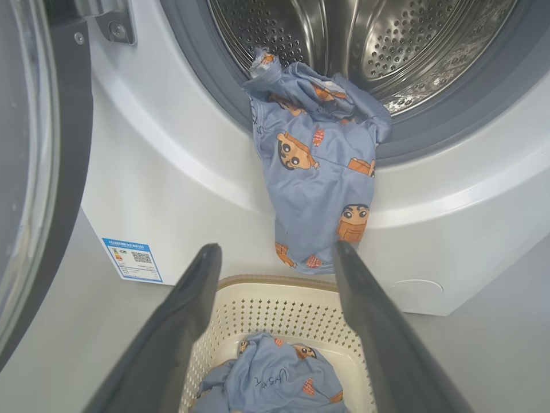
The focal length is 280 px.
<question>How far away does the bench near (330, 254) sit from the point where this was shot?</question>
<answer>Bench not found</answer>
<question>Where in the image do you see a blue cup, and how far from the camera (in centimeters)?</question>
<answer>Can't see any blue cup</answer>
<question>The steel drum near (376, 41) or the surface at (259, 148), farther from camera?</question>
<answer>The steel drum near (376, 41)</answer>
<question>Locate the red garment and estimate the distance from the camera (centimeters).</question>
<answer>Not in view</answer>
